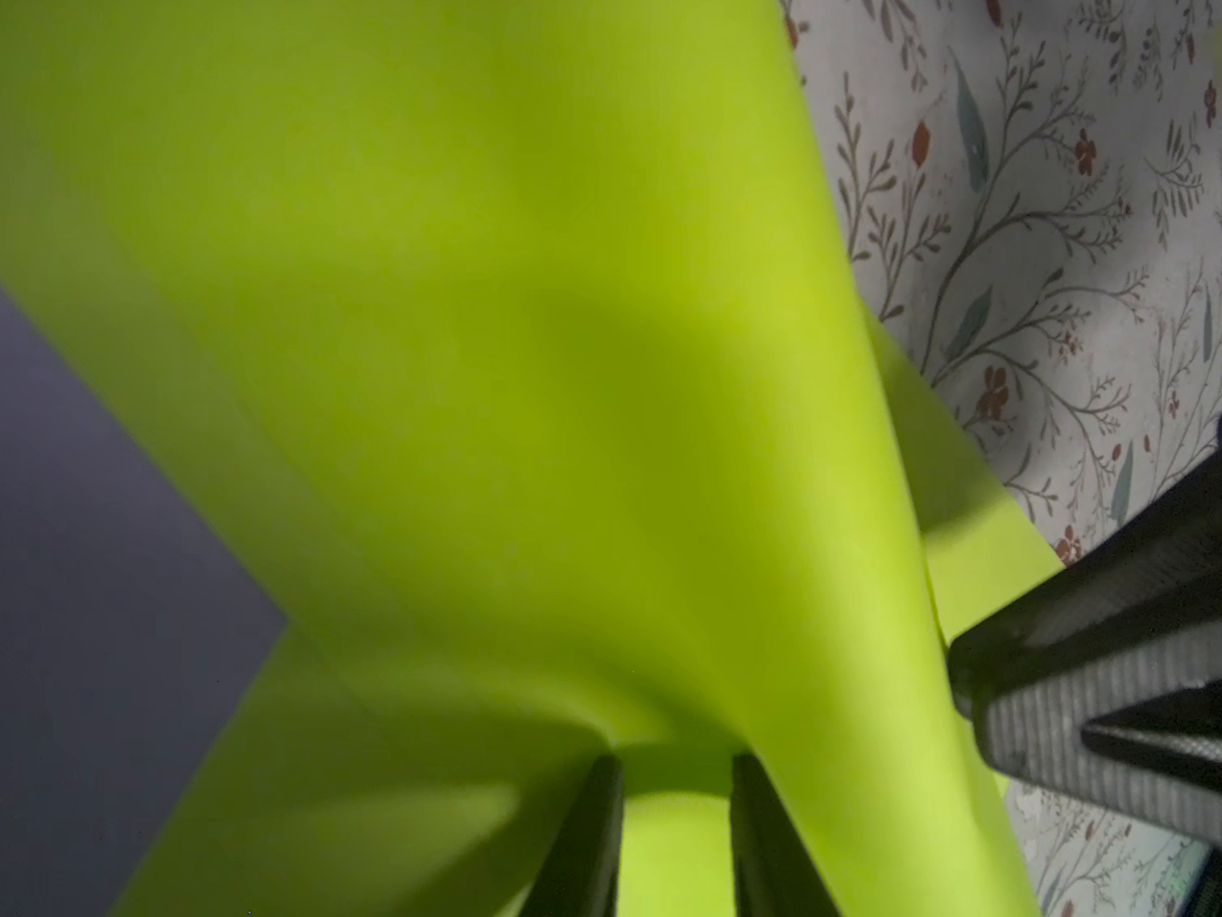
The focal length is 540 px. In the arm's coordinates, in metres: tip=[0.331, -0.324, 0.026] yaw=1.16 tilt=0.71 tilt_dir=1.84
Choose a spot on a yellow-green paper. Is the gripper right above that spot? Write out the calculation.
Yellow-green paper: pixel (427, 256)
Where the gripper would land: (670, 780)
Offset right in the picture ≈ -0.038 m
Offset up in the picture ≈ 0.077 m
Picture right, in the arm's axes = (cos(yaw), sin(yaw)) = (cos(1.16), sin(1.16)) = (0.399, 0.917)
Picture up, in the arm's axes = (-sin(yaw), cos(yaw)) = (-0.917, 0.399)
Move = offset right · picture right + offset up · picture up = -0.038 · (0.399, 0.917) + 0.077 · (-0.917, 0.399) = (-0.086, -0.004) m
Goal = tip + move = (0.331, -0.324) + (-0.086, -0.004) = (0.245, -0.328) m
Length of the move = √((-0.086)² + (-0.004)²) = 0.086 m
Lined up (within 0.02 m)? 0.086 ≥ 0.02, so no
